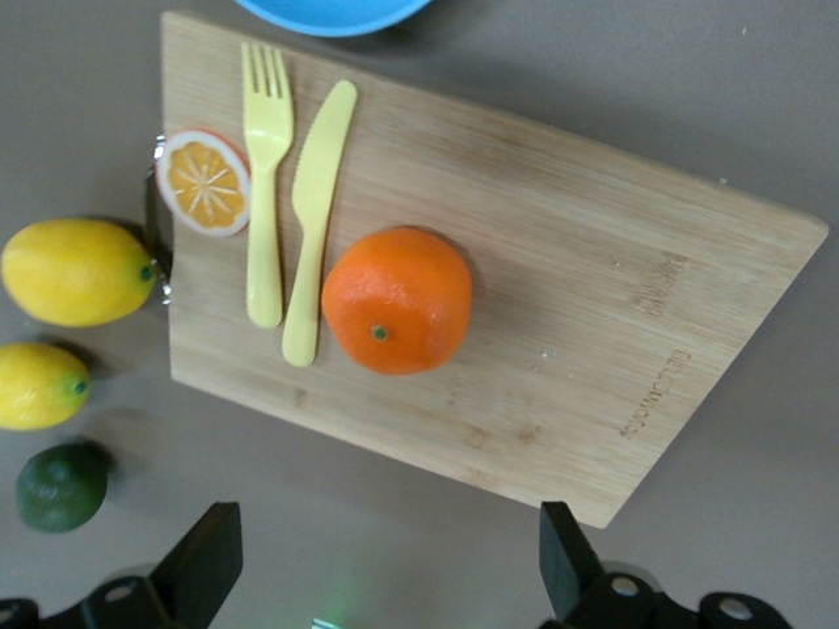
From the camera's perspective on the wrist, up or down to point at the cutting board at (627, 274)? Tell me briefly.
Up.
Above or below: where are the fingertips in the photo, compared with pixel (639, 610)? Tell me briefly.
The fingertips appear above pixel (639, 610) in the photo.
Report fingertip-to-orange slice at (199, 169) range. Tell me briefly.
0.215 m.
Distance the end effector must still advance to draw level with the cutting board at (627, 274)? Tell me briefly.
Looks like 0.106 m.
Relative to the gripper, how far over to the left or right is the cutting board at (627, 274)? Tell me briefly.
Around 0.116 m right.
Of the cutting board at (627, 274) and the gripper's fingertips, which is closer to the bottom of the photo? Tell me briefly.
The gripper's fingertips are nearer the bottom of the photo than the cutting board at (627, 274).
